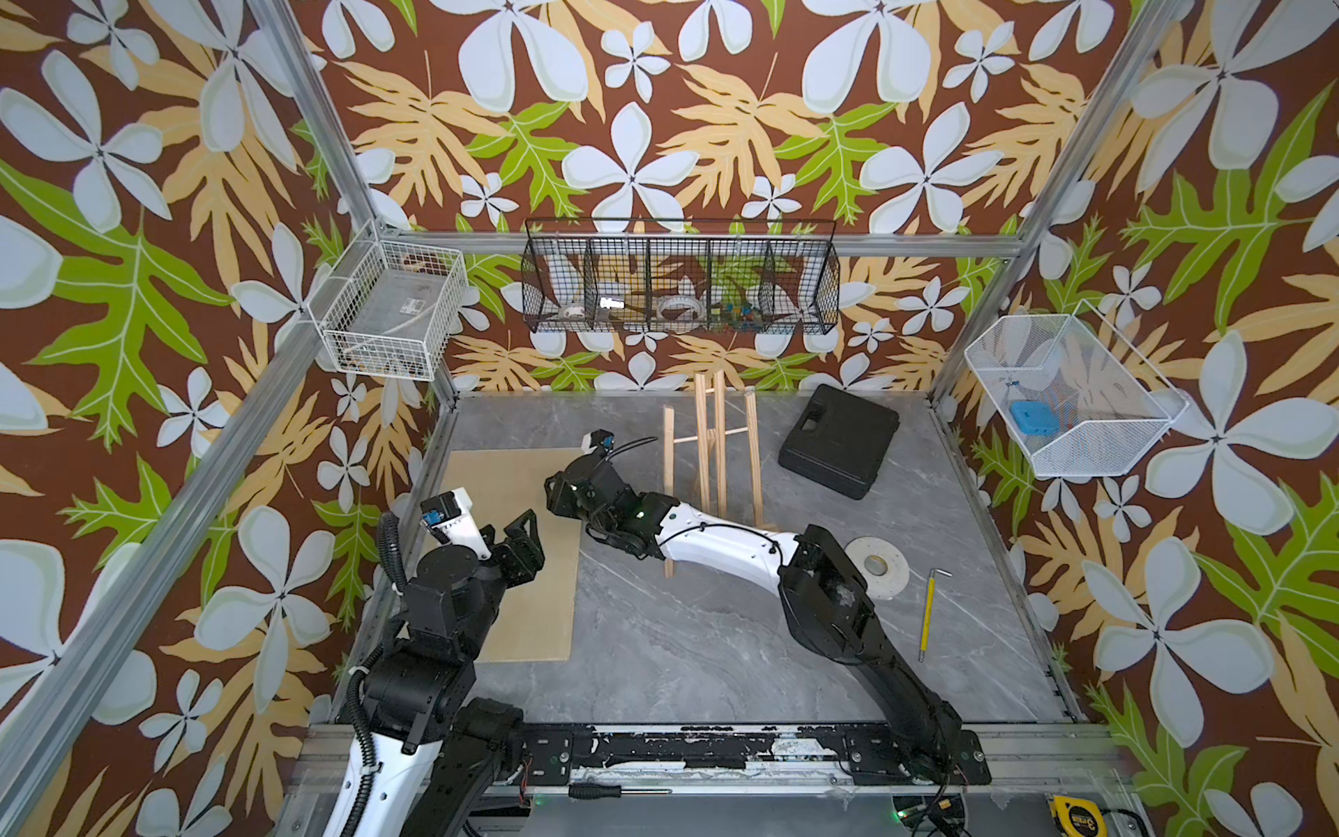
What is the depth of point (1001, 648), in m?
0.86
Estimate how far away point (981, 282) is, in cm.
103.6
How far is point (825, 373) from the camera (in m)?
1.23
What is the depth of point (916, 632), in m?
0.88
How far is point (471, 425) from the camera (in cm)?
118.2
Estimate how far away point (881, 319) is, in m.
1.11
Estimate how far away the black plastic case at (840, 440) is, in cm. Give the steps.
Edges: (797, 418), (883, 461)
Actual span ≈ 20.0 cm
Span in pixels = sqrt((883 - 797)^2 + (461 - 418)^2) = 96 px
Focal length ≈ 510 px
Distance from the camera = focal length * actual span / span in pixels = 510 * 20.0 / 96 = 106.2 cm
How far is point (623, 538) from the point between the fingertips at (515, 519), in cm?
15.4
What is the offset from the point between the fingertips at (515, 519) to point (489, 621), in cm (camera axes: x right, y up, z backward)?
1.5, -9.0, 14.6
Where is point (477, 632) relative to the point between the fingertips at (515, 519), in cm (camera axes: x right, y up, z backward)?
1.1, -9.5, 16.8
